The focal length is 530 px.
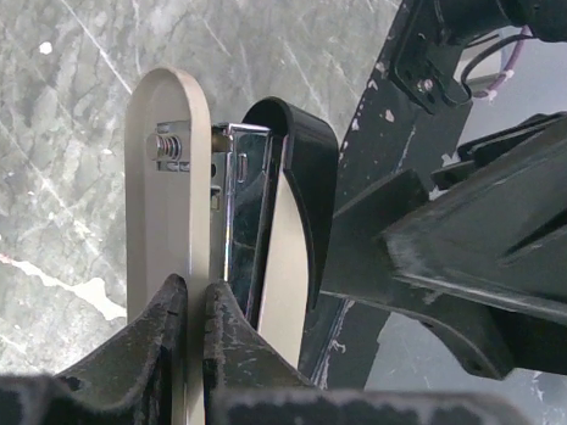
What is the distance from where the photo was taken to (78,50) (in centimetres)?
30.2

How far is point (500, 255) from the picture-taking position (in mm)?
153

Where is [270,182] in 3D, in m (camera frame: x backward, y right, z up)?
(-0.156, -0.004, 0.009)

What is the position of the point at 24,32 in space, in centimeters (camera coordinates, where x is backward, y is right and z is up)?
(-28.3, -14.6, 10.2)

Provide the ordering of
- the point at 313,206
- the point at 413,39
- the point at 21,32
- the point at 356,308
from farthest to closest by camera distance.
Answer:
the point at 413,39
the point at 356,308
the point at 21,32
the point at 313,206

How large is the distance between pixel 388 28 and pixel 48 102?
300mm

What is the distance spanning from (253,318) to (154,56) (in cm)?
23.2

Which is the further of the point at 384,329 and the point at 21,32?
the point at 384,329

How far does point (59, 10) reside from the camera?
29.4cm

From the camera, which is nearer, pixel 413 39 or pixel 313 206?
pixel 313 206

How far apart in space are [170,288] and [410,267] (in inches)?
2.48

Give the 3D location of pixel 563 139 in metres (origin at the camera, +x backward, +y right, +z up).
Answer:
(-0.157, 0.077, 0.020)

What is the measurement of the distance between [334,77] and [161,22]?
0.15 metres

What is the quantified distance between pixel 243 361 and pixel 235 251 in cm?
6.7

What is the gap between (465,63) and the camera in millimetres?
525

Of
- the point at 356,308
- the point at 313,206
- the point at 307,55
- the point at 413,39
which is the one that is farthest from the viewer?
the point at 413,39

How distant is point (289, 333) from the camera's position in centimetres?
16.5

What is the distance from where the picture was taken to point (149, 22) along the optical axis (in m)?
0.33

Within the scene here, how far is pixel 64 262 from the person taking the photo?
0.974 feet

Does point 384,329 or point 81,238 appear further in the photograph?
point 384,329

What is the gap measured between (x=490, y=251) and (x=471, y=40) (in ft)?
1.33

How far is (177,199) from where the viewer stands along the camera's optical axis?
5.45 inches

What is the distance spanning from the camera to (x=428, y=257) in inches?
5.69
